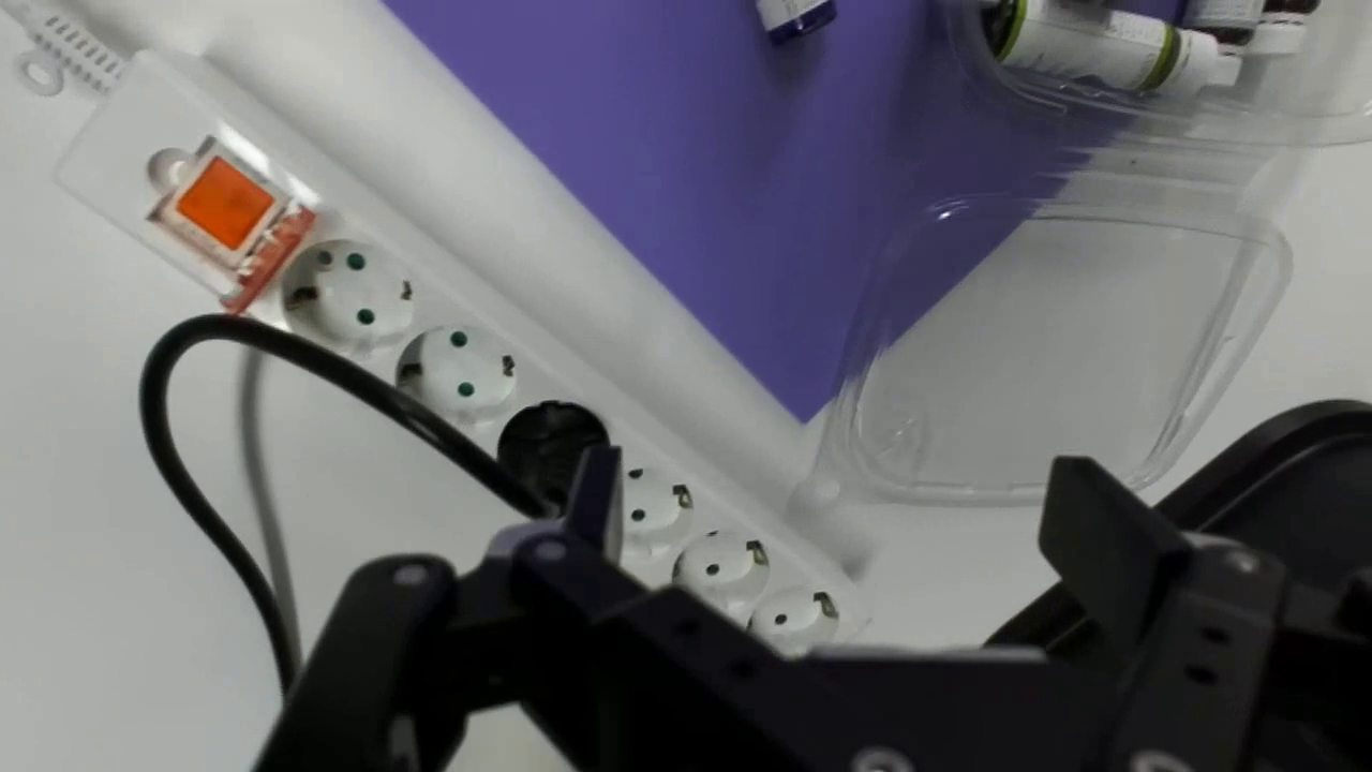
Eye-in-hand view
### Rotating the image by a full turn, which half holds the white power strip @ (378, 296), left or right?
left

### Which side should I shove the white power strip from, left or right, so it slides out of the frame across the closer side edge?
right

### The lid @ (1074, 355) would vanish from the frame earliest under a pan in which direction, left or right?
left

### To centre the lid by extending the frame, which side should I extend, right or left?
right

